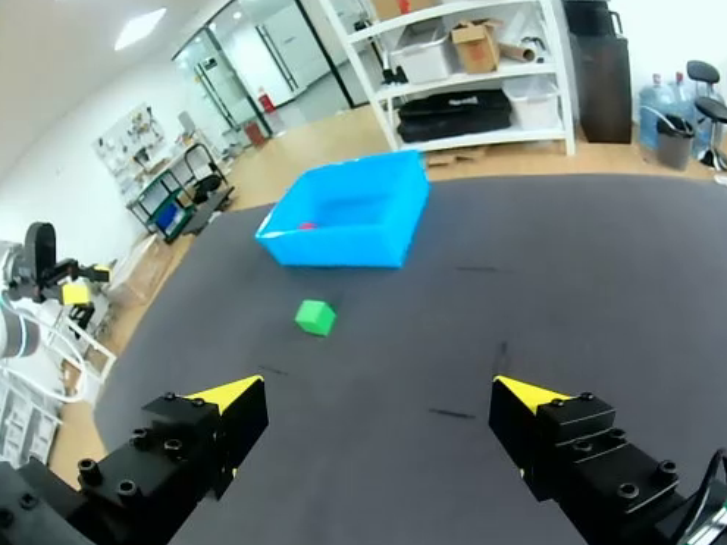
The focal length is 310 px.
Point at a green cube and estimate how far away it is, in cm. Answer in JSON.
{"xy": [315, 318], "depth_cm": 34.8}
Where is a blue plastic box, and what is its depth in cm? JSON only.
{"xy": [351, 212], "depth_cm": 51.1}
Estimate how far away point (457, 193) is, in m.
0.444
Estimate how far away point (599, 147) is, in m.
1.457
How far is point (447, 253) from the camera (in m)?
0.376
